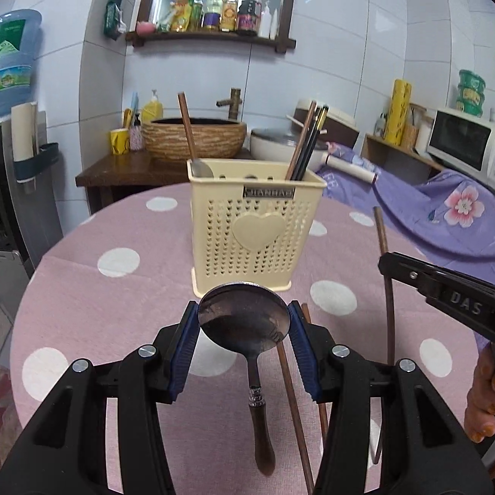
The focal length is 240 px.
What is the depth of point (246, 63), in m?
0.83
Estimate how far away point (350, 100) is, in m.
0.96
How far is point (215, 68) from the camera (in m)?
0.84
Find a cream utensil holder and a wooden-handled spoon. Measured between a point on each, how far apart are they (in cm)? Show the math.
Cream utensil holder: pixel (243, 229), depth ≈ 23.7 cm
Wooden-handled spoon: pixel (187, 126), depth ≈ 23.0 cm
Gap across the image ≈ 13.0 cm
Depth gap = 23.7 − 23.0 = 0.7 cm
Total distance = √(gap across the image² + depth gap²) = √(13.0² + 0.7²) = 13.0 cm
